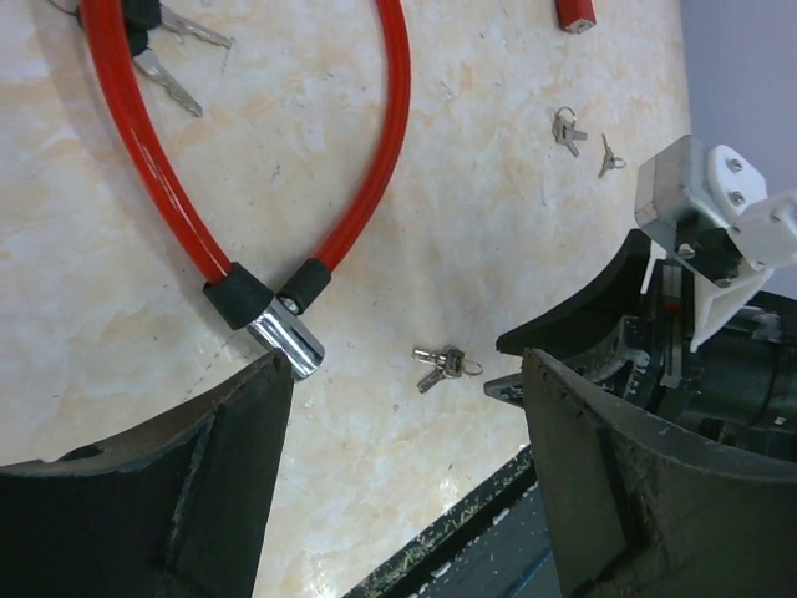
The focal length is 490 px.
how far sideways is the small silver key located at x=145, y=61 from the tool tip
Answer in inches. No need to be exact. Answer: left 4
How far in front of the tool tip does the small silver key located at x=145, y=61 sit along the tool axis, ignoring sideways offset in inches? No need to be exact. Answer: 5
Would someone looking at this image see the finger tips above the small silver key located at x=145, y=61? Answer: no
